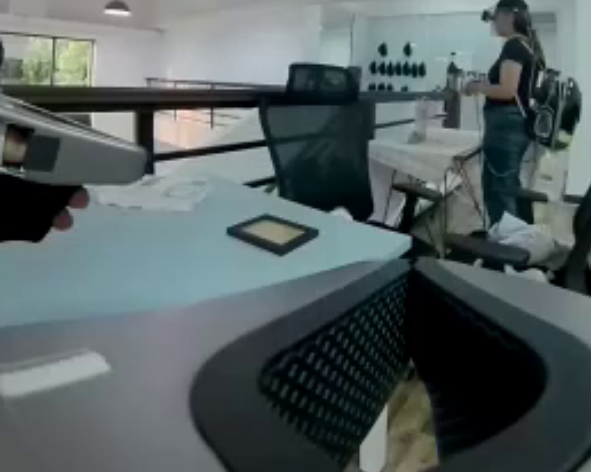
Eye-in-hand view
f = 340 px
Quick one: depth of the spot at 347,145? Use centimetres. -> 147
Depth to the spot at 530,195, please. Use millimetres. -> 1177
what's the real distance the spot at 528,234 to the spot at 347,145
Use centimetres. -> 83
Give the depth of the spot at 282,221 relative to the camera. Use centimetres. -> 79
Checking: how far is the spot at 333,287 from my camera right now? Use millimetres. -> 103
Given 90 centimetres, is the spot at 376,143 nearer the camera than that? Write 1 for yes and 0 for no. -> 0
